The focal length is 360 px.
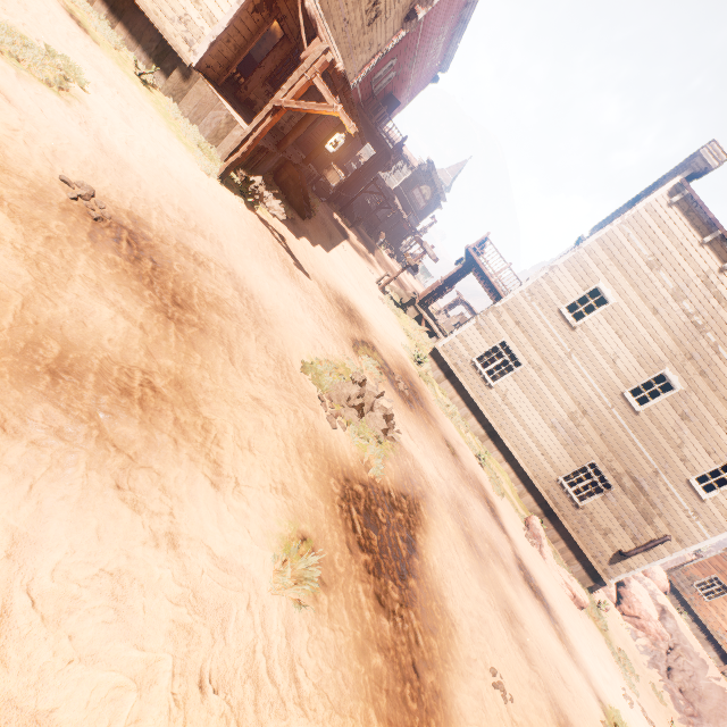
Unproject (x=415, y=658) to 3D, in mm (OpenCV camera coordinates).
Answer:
(567, 3233, 3986)

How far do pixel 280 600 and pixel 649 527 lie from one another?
17.1 m

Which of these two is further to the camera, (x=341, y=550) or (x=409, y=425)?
(x=409, y=425)

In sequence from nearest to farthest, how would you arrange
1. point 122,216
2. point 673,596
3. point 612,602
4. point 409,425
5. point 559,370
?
point 122,216
point 409,425
point 559,370
point 612,602
point 673,596

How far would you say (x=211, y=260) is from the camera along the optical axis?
228 inches

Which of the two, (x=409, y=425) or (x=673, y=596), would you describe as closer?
(x=409, y=425)

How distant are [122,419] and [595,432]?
639 inches

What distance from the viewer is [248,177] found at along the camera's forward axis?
905 cm

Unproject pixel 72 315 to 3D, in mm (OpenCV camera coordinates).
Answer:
(-2491, -413, 3107)

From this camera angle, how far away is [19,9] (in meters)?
5.59

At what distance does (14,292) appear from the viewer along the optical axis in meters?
2.79

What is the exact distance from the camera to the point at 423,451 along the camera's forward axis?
28.7 ft

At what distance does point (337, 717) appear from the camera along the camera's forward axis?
2.82 meters

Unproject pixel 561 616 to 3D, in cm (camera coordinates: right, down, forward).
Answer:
(546, 696, 1001)

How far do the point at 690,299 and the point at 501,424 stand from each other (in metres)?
8.01

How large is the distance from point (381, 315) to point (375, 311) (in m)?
0.61

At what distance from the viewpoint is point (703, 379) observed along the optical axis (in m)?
13.3

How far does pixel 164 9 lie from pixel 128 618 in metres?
11.7

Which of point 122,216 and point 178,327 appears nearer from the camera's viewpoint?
point 178,327

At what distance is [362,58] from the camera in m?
15.6

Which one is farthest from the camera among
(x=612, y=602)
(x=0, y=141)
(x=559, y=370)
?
(x=612, y=602)

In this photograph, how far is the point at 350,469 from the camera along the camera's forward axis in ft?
17.3

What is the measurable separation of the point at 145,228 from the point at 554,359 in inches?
568
